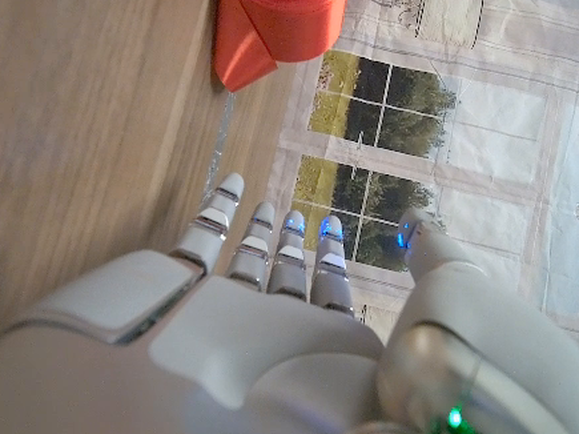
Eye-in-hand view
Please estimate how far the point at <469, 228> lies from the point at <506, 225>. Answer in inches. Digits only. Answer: 2.6
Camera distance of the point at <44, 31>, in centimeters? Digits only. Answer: 10.6
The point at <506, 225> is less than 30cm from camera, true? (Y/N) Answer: N
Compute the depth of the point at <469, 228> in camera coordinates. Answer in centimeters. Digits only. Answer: 49.6
